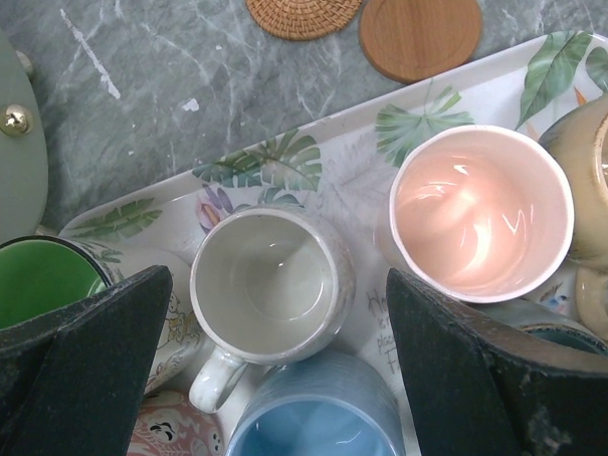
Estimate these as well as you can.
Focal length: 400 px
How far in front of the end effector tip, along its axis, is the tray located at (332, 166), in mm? Close to 145 millimetres.
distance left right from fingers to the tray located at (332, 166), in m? Maybe 0.026 metres to the right.
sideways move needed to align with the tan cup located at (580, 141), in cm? 14.3 centimetres to the right or so.
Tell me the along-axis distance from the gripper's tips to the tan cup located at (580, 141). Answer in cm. Still 8.2 centimetres.
